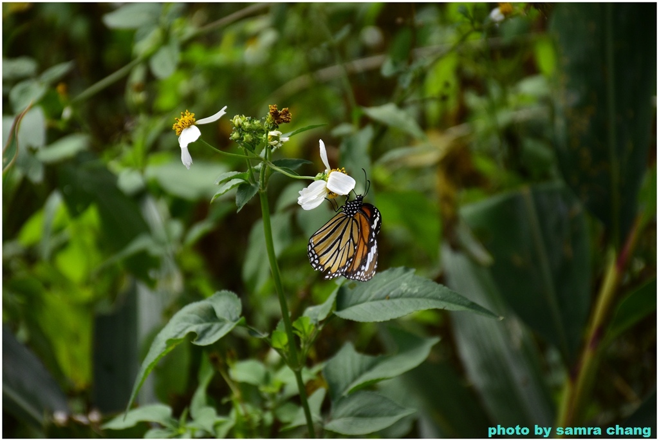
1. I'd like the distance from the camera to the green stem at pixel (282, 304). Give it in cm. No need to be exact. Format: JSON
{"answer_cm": 38}
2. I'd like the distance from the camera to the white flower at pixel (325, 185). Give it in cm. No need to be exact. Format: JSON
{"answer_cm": 36}
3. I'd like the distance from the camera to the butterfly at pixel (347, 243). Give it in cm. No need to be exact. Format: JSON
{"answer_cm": 41}
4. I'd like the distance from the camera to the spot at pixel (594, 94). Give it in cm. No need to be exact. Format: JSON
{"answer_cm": 61}
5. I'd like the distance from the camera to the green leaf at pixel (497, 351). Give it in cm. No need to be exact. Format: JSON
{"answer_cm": 65}
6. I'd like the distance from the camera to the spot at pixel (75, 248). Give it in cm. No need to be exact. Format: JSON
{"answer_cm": 70}
